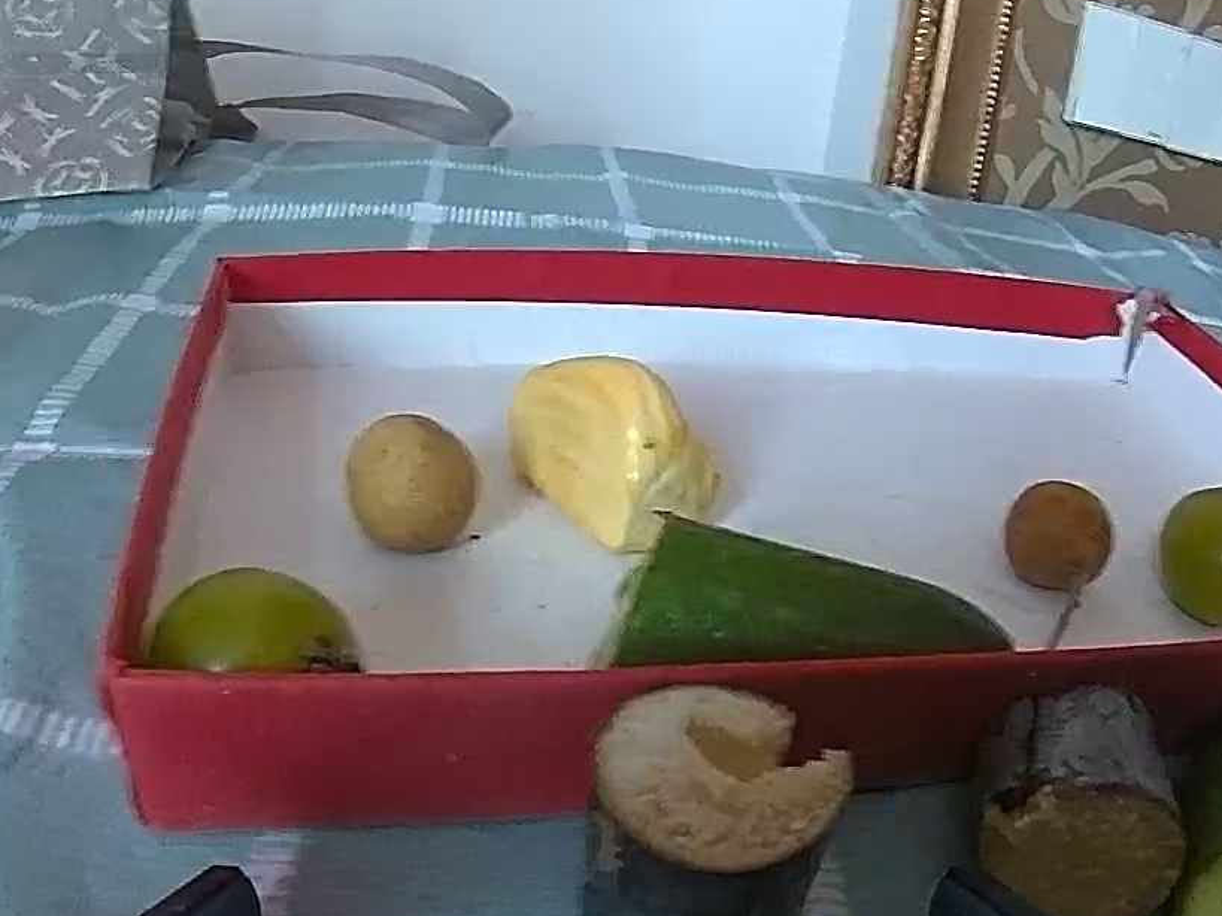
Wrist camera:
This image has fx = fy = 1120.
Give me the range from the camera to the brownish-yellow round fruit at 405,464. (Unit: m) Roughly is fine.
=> About 0.22 m
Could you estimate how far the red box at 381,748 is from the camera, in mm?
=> About 164 mm
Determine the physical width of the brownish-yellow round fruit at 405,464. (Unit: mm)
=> About 28 mm
